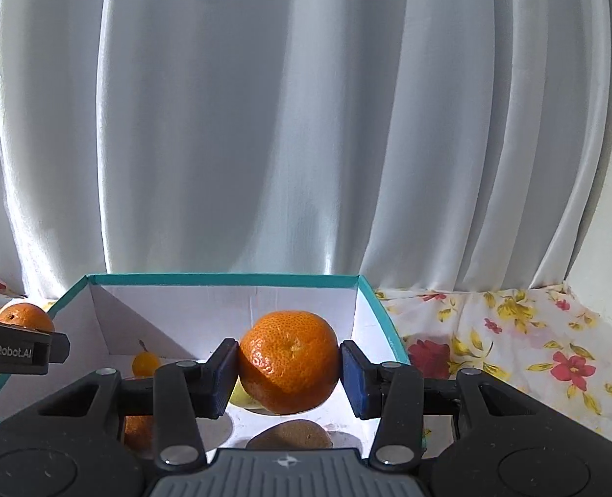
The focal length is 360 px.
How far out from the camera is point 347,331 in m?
0.365

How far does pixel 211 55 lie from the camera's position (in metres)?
0.352

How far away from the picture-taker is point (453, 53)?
0.356 meters

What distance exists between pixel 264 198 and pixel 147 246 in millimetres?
161

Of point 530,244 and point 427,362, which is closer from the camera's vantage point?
point 427,362

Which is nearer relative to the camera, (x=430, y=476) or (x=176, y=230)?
(x=430, y=476)

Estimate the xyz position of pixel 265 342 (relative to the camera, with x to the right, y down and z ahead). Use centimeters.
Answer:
(-1.4, 3.2, 12.2)

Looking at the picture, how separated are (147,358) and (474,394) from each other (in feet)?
1.091

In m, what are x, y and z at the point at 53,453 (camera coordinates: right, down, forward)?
(-0.044, 0.036, 0.045)

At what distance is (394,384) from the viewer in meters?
0.083

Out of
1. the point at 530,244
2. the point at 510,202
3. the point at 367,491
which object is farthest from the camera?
the point at 530,244

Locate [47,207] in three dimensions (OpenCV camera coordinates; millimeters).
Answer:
(-334, -57, 386)

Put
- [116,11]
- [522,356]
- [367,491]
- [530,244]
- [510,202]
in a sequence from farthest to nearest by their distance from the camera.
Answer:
[530,244], [510,202], [522,356], [116,11], [367,491]

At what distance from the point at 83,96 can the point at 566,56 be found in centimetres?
63.1

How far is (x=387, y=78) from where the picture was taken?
0.381 meters

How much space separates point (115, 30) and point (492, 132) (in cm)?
45.5

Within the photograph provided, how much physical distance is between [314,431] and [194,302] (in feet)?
0.559

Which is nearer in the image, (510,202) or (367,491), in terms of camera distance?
(367,491)

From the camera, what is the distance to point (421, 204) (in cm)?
44.7

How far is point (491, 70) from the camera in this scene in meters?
0.359

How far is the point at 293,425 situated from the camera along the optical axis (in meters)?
0.256

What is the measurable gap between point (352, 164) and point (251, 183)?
0.121 meters

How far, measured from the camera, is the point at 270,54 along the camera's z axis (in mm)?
364
